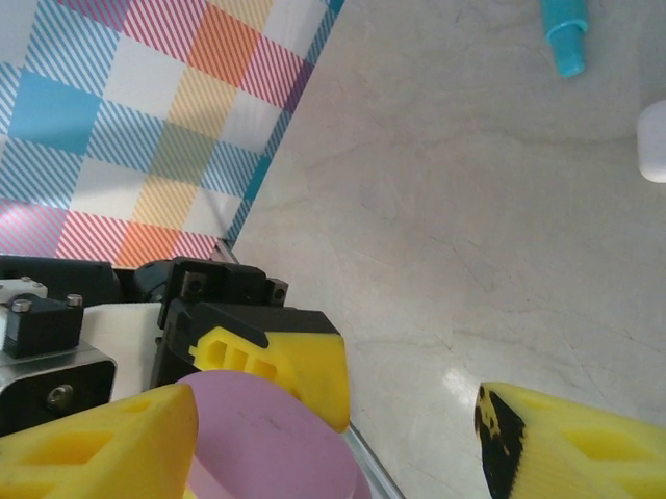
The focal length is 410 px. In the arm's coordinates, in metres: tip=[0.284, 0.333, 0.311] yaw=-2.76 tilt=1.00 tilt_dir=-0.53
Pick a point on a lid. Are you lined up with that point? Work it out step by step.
Lid: pixel (272, 437)
Spot straight below the gripper: (614, 373)
Error right in the image ≈ -0.021 m
Error up in the image ≈ -0.009 m
Image right, in the arm's axes = (cos(yaw), sin(yaw)) = (cos(-2.76), sin(-2.76)) = (-0.928, -0.372)
Image up, in the arm's axes = (-sin(yaw), cos(yaw)) = (0.372, -0.928)
Move = error right * image right + error up * image up = -0.021 * (-0.928, -0.372) + (-0.009) * (0.372, -0.928) = (0.016, 0.016) m
New position = tip + move = (0.284, 0.333) + (0.016, 0.016) = (0.300, 0.349) m
Distance to move = sqrt(0.016^2 + 0.016^2) = 0.023 m
Lined up (within 0.02 m)? 0.023 >= 0.02, so no
